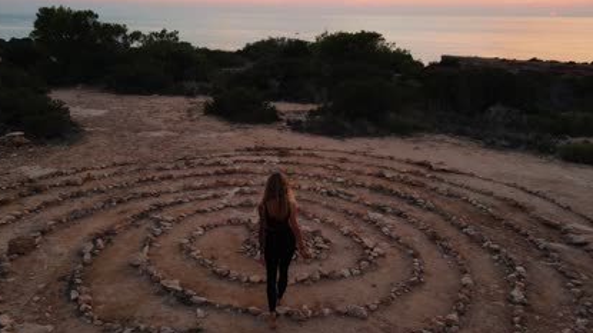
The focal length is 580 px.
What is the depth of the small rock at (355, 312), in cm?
569.1
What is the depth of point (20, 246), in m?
6.801
